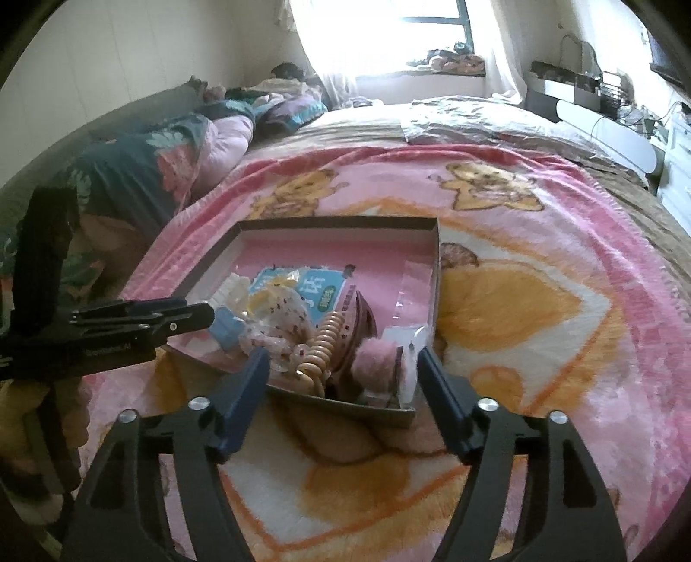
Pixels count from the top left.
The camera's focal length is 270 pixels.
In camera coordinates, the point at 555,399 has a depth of 5.8in.
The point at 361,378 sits 6.9in from the camera.
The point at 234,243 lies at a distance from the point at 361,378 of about 12.1in.
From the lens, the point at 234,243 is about 15.3in away.
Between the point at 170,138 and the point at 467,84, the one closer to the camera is the point at 170,138.
